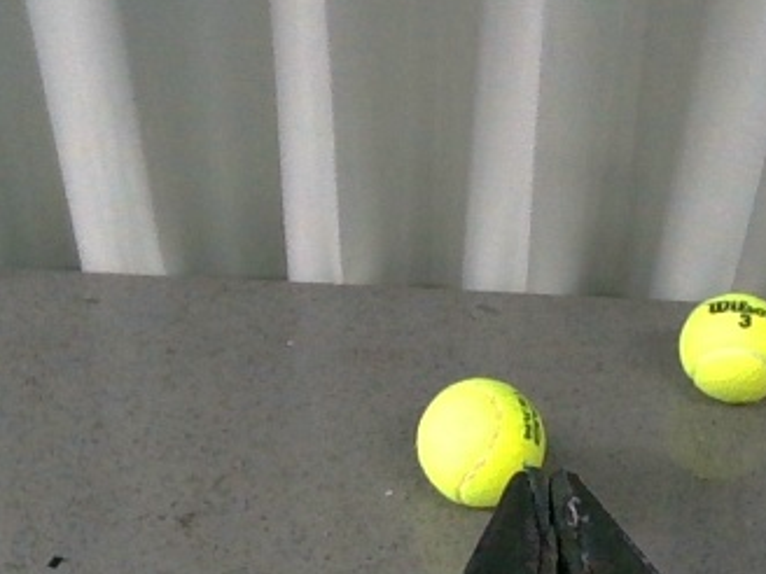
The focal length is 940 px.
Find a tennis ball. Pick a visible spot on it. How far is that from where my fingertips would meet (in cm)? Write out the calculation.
Where the fingertips would meet: pixel (526, 509), depth ≈ 10.2 cm
Tennis ball: pixel (479, 432), depth ≈ 46.4 cm
Ahead = object depth − fingertip depth = 46.4 − 10.2 = 36.2 cm
Right of the fingertips ≈ 0.9 cm
Down from the fingertips ≈ 3.8 cm
Total distance = √(ahead² + right² + down²) = √(36.2² + 0.9² + 3.8²) = 36.4 cm
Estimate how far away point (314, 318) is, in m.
0.650
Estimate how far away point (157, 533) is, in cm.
46.5
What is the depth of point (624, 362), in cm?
62.7
